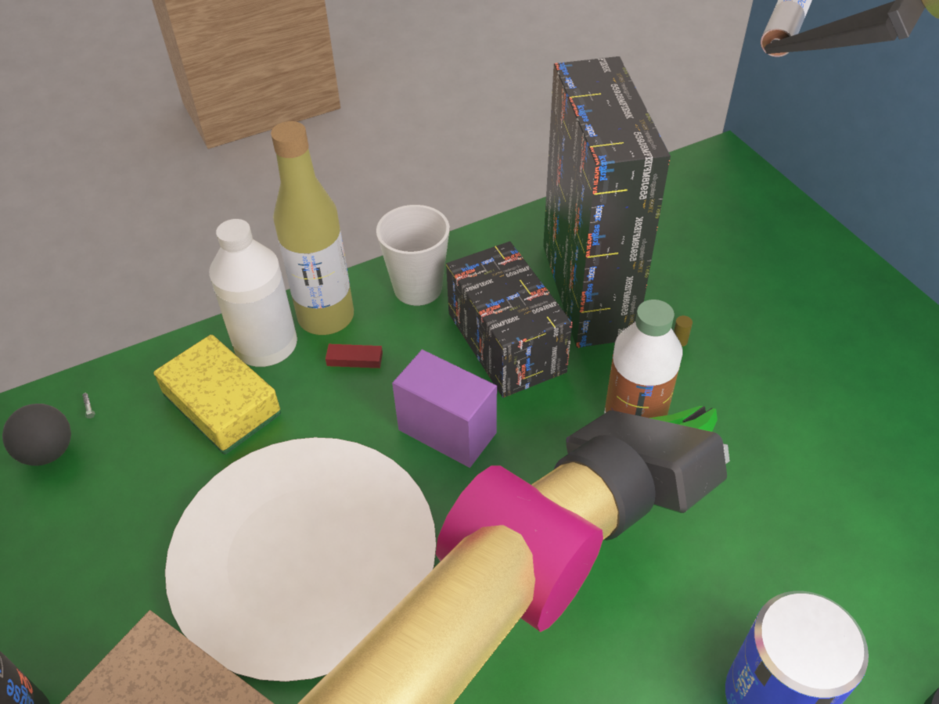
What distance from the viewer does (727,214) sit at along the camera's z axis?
1.050 m

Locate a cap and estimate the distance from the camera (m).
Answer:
[683,329], 0.901 m

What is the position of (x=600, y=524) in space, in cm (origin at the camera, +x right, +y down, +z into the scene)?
(9.2, 12.1, 63.8)

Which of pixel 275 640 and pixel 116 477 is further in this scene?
pixel 116 477

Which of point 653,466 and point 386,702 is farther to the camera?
point 653,466

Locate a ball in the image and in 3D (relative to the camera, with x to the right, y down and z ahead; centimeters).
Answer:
(36, 434), at (-38.4, 7.3, 80.3)

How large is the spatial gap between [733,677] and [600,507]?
0.166m

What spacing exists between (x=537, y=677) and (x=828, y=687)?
217 mm

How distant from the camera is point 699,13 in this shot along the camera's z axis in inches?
101.27

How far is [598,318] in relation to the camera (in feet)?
2.929

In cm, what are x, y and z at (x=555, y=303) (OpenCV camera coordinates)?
(8.1, -4.6, 86.0)

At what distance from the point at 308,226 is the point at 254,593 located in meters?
0.327

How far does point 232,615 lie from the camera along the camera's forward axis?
2.405 feet

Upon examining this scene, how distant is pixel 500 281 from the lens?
88.0 centimetres

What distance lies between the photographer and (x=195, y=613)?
729 mm

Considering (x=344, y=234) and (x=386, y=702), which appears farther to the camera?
(x=344, y=234)

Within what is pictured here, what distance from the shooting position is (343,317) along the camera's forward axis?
3.071 ft

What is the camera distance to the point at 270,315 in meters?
0.868

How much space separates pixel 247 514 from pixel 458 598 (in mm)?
328
